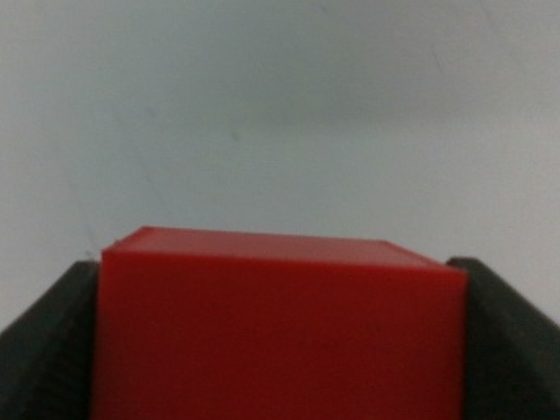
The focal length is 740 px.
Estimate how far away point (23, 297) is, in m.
0.232
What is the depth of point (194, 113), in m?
0.240
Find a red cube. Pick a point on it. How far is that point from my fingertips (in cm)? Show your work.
Where the fingertips would meet: pixel (267, 321), depth ≈ 11.9 cm
Red cube: pixel (279, 328), depth ≈ 9.8 cm
Ahead = object depth - fingertip depth = 9.8 - 11.9 = -2.1 cm
Right of the fingertips ≈ 0.0 cm
Down from the fingertips ≈ -0.5 cm
Total distance = √(ahead² + right² + down²) = √((-2.1)² + 0.0² + (-0.5)²) = 2.2 cm
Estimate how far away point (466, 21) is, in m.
0.246
